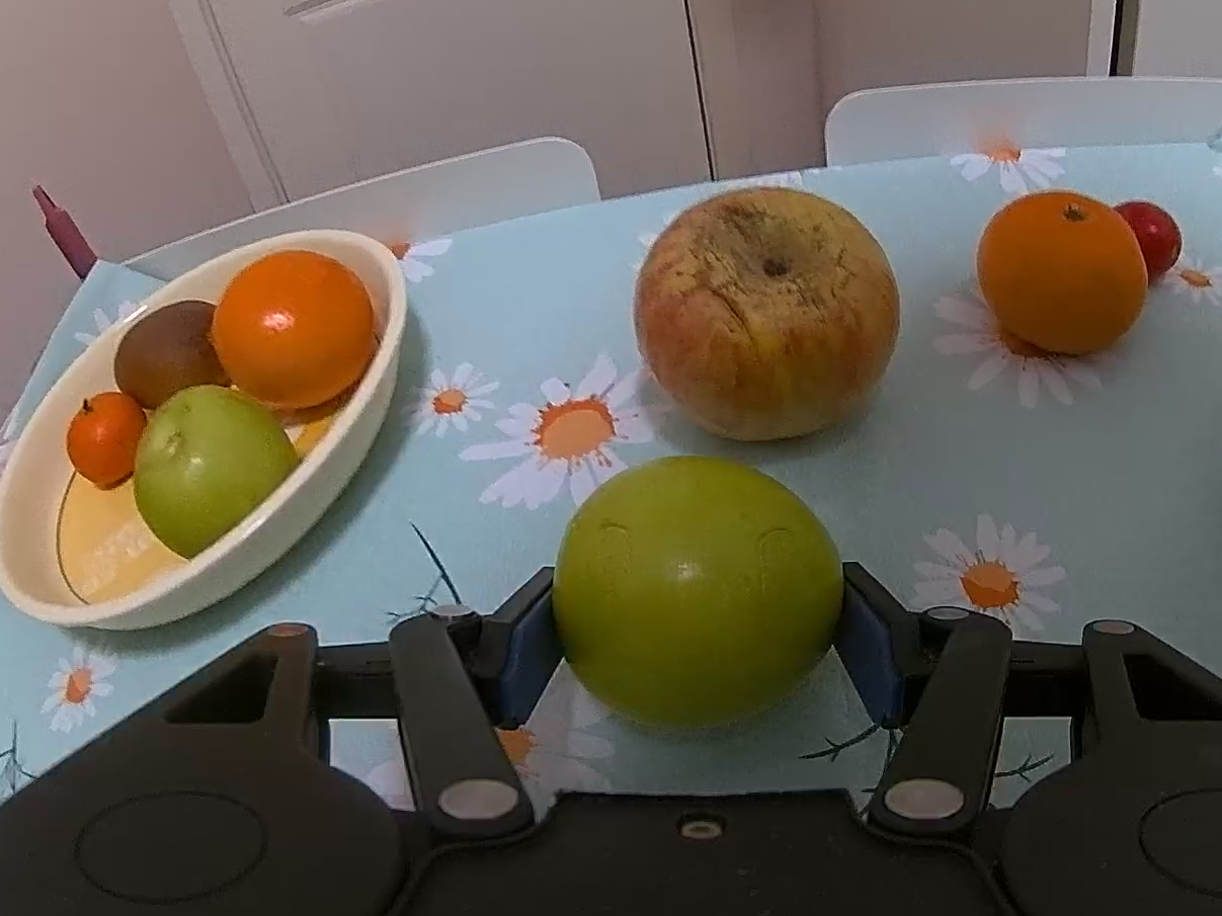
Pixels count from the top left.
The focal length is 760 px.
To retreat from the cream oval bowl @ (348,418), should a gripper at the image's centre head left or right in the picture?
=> Right
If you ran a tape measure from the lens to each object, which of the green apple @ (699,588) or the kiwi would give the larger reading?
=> The kiwi
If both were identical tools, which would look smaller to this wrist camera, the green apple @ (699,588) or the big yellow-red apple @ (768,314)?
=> The big yellow-red apple
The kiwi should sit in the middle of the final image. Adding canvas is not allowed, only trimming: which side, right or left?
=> Right
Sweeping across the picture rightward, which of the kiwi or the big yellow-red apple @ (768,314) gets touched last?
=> The big yellow-red apple
